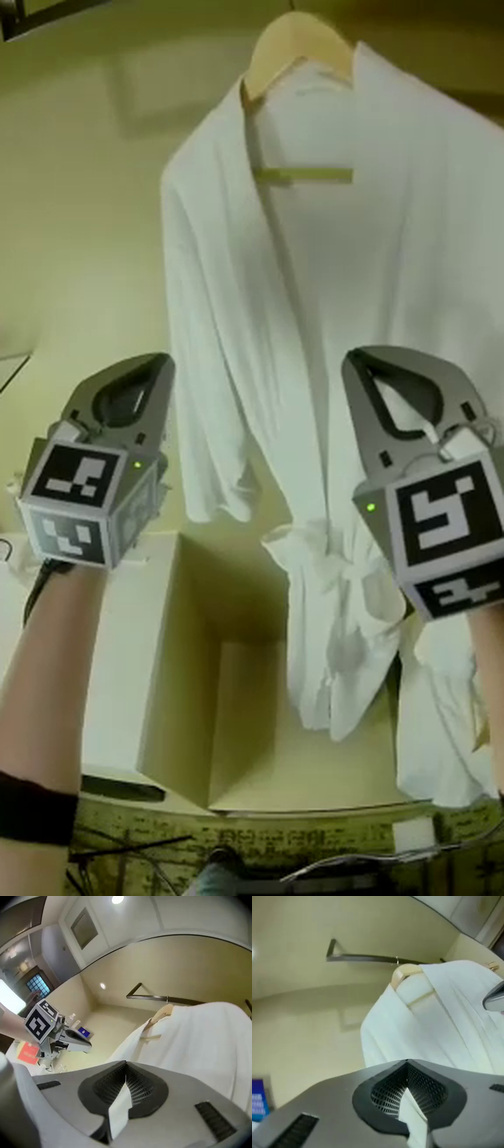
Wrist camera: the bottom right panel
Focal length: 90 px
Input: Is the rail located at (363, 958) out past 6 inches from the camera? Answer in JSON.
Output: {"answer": true}
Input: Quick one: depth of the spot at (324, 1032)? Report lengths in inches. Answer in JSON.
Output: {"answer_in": 17}
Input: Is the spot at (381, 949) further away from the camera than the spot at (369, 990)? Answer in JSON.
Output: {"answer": false}
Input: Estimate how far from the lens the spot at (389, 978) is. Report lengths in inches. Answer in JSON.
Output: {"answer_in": 25}
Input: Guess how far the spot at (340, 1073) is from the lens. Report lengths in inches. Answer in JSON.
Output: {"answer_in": 14}
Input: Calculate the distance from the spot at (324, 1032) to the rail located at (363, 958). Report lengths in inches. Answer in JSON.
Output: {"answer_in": 14}
